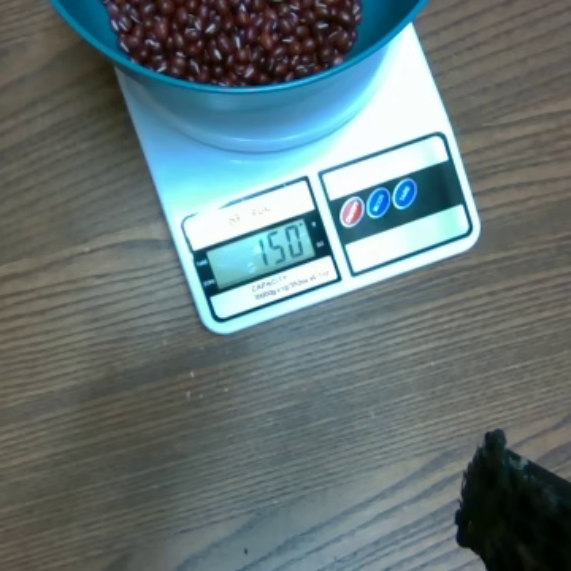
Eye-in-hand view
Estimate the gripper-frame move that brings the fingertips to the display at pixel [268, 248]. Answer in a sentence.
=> The hand-frame displacement from the fingertips to the display at pixel [268, 248] is 0.8 inches right, 1.0 inches down and 6.8 inches forward.
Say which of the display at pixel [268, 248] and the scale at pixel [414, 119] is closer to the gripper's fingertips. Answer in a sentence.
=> Between the display at pixel [268, 248] and the scale at pixel [414, 119], the end effector is closest to the display.
